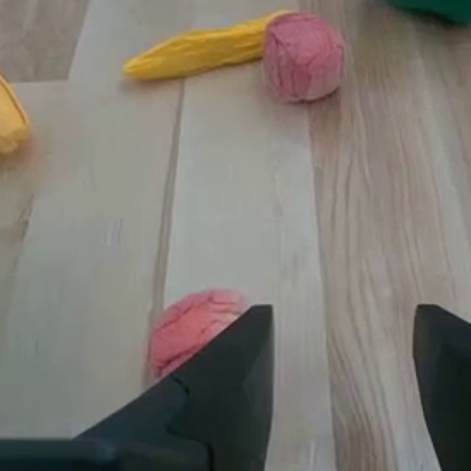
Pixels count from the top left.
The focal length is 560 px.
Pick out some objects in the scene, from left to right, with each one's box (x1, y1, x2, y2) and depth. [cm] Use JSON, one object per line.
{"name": "yellow toy chili pepper", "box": [124, 10, 287, 81], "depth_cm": 19.9}
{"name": "pink ball", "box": [148, 289, 248, 380], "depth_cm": 12.4}
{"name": "pink ball", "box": [263, 12, 346, 101], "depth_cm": 18.1}

